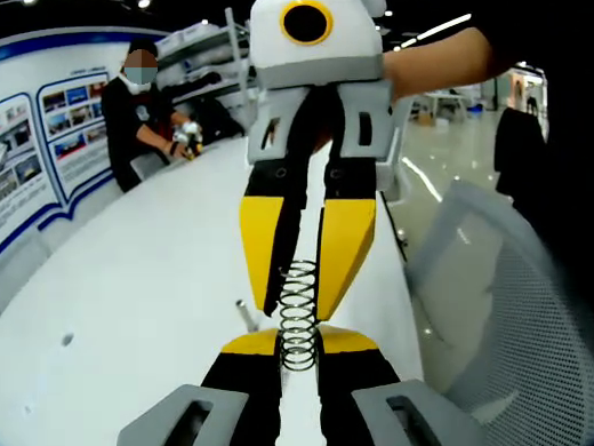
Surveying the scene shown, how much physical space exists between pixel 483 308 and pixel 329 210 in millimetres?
254

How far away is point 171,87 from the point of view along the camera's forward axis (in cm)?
199.1

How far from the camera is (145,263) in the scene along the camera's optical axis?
479mm

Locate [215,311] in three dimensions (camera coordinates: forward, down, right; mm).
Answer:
(342, 138, -125)

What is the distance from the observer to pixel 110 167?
1927 millimetres

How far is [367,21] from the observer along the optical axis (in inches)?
3.58

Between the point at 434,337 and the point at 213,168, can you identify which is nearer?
the point at 434,337

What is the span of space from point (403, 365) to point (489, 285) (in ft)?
0.442

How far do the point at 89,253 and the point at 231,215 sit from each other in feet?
1.676

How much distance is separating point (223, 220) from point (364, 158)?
0.544m

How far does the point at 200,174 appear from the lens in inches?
40.10

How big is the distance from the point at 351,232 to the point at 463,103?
231.61 inches

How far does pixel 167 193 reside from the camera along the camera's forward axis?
2.889ft

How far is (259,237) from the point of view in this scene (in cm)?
9.9

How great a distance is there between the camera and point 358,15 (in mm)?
88

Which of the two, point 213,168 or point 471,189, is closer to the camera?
point 471,189

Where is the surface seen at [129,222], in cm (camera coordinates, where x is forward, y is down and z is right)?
(70.7, 0.3, -58.8)

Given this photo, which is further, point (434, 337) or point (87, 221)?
point (87, 221)

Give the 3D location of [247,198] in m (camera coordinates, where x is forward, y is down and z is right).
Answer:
(0.106, -0.011, -0.022)

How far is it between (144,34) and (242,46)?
4.877 ft

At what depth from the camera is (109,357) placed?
0.259 m

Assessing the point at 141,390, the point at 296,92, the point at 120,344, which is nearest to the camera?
the point at 296,92

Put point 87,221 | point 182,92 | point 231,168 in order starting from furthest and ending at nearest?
point 182,92 → point 87,221 → point 231,168
